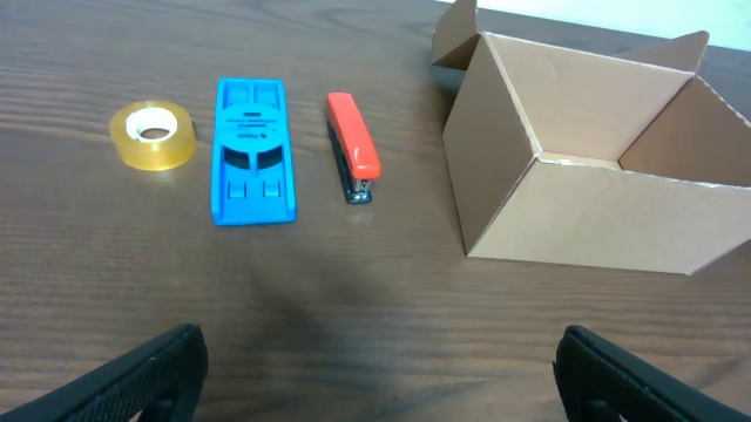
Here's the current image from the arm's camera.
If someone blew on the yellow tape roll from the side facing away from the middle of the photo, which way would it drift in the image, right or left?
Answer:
Right
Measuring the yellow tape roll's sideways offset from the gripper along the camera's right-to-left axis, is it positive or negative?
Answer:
Positive
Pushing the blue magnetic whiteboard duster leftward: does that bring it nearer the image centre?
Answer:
No
